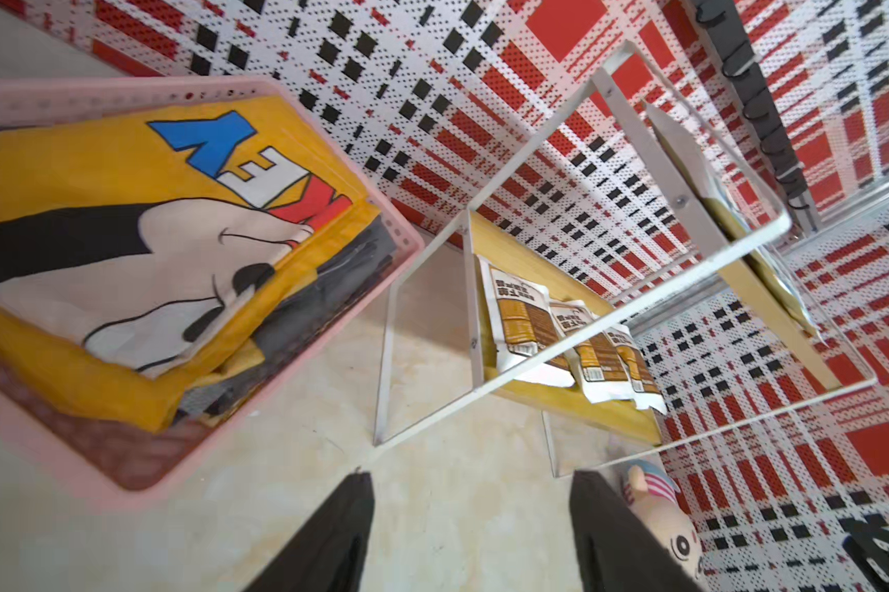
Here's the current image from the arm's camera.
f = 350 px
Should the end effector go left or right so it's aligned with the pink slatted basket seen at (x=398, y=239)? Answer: left
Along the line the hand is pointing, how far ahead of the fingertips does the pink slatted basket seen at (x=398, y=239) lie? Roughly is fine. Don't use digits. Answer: three hundred fifty-five millimetres
